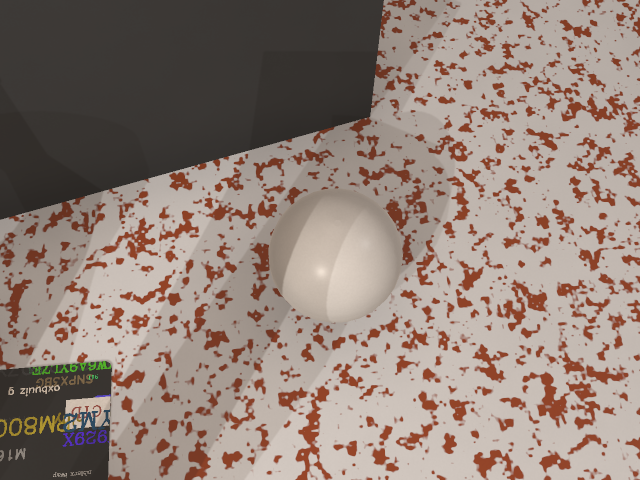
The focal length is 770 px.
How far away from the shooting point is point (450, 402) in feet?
1.068

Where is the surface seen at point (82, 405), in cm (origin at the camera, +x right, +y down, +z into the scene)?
(-10.0, 7.0, 32.2)

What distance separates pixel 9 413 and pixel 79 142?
119 millimetres

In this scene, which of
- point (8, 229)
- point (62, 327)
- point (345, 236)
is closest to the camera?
point (345, 236)

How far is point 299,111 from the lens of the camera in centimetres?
36.9

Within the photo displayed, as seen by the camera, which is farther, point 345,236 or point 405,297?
point 405,297

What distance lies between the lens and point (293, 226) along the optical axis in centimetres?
30.6

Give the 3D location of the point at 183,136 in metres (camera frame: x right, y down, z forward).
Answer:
(-0.063, -0.048, 0.356)

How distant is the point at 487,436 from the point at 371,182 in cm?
13.1

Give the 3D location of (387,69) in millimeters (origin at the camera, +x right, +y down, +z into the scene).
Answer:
(36, -91, 408)

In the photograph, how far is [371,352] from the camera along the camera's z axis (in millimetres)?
335

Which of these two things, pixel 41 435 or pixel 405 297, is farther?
pixel 405 297

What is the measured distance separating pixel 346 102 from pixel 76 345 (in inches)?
6.69

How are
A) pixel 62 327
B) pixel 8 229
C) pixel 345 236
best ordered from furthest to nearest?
pixel 8 229 > pixel 62 327 > pixel 345 236

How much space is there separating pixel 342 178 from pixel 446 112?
2.67 inches

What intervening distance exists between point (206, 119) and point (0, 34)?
0.102m

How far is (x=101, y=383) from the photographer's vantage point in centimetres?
32.7

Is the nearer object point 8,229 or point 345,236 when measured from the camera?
point 345,236

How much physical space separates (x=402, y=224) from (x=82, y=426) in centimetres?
16.9

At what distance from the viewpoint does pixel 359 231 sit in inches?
11.81

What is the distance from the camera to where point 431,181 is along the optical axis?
37.6cm

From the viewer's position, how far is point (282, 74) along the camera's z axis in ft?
1.120

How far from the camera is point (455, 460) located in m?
0.314
